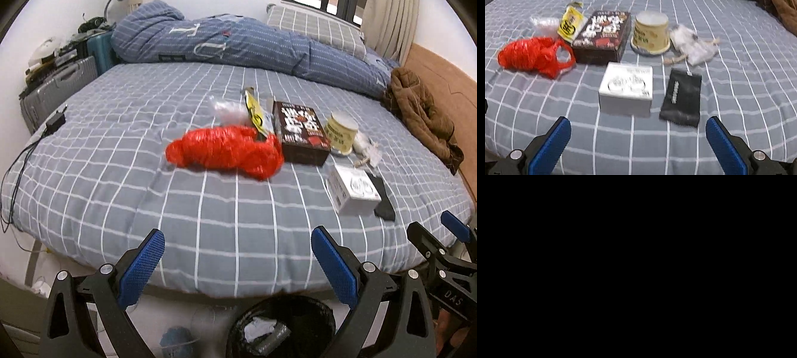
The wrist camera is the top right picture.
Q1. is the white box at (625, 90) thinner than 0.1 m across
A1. yes

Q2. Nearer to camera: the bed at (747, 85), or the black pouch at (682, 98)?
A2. the black pouch

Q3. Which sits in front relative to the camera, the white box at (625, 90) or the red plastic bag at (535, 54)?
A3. the white box

